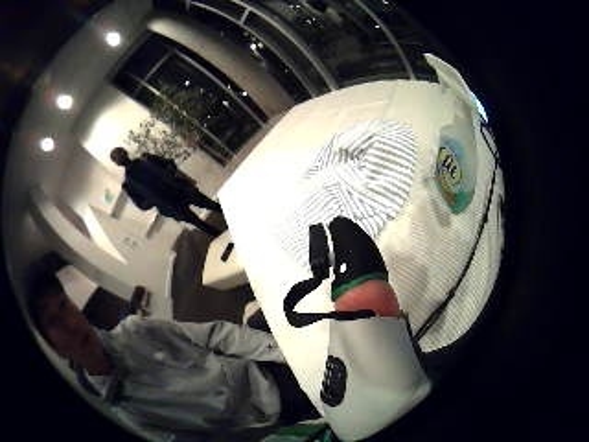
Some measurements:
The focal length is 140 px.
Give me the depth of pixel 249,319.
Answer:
Roughly 0.492 meters.
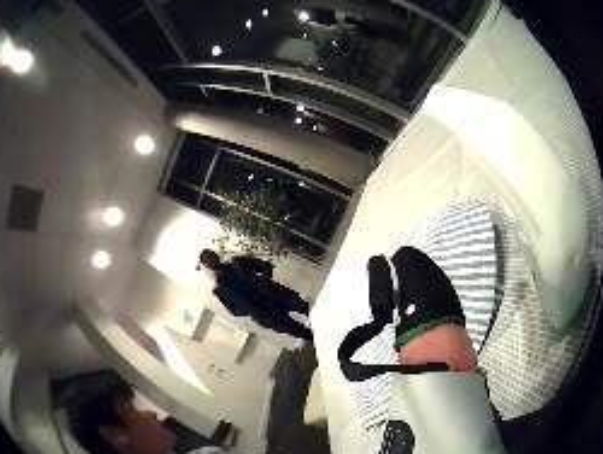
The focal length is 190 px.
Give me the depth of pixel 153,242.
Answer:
Roughly 2.804 meters.
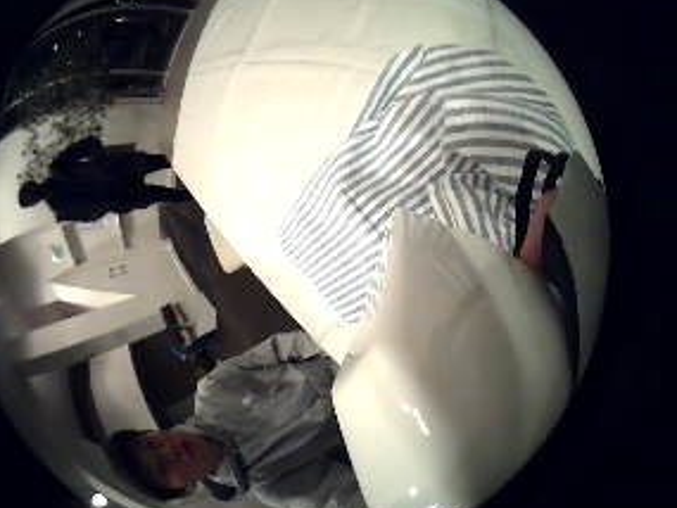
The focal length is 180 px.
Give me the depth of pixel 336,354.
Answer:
Roughly 0.321 meters.
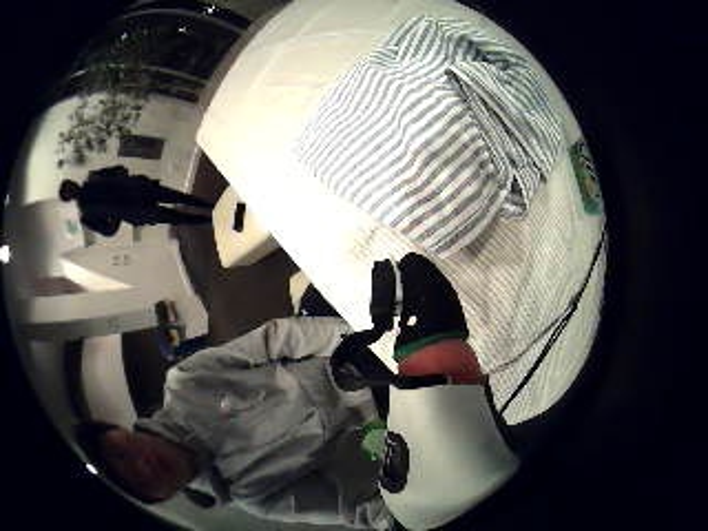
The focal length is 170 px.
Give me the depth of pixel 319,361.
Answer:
Roughly 0.391 meters.
